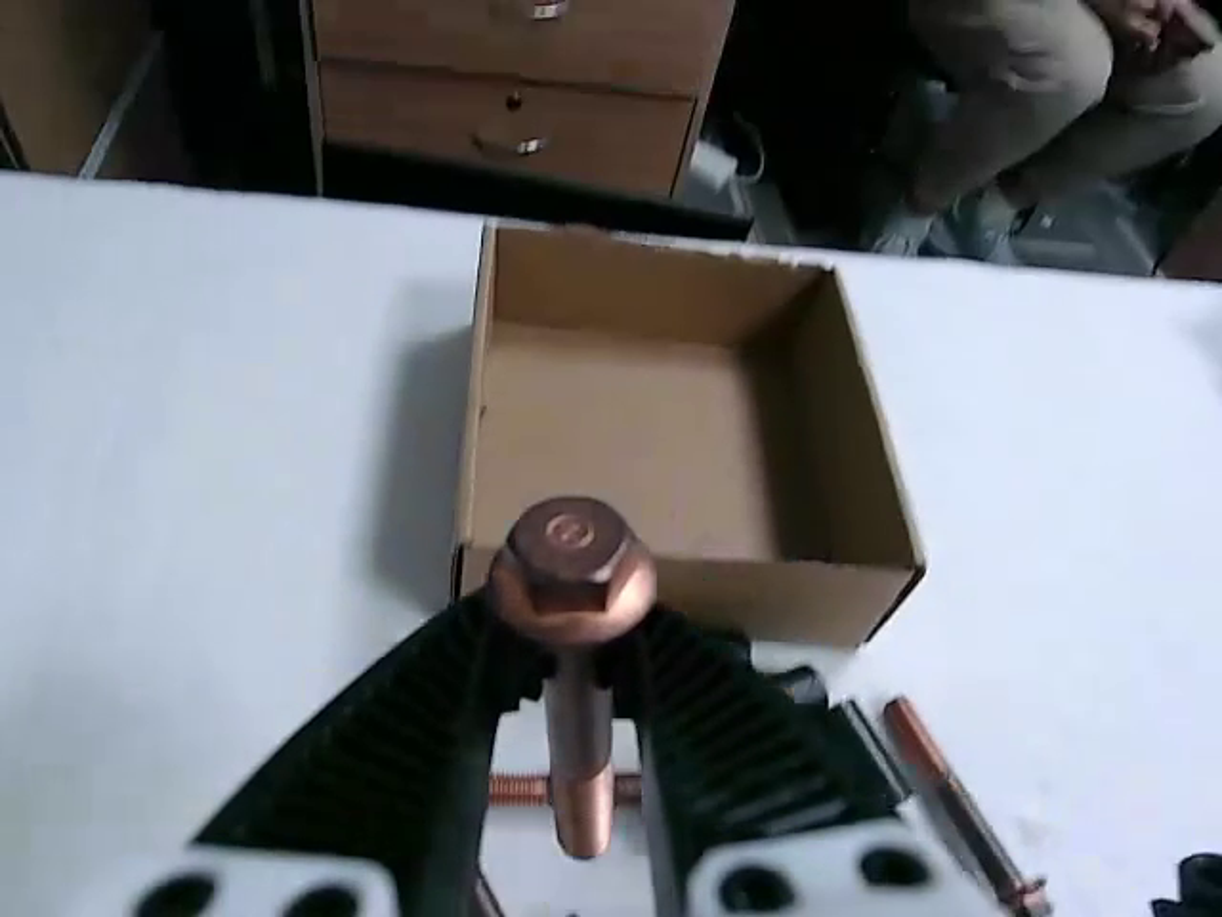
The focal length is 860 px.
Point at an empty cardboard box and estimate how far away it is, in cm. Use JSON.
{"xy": [848, 449], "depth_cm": 33.4}
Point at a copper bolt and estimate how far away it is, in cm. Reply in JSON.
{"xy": [569, 583], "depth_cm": 11.2}
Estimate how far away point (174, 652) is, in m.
0.273
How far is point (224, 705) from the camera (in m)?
0.266
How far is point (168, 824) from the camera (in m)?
0.242
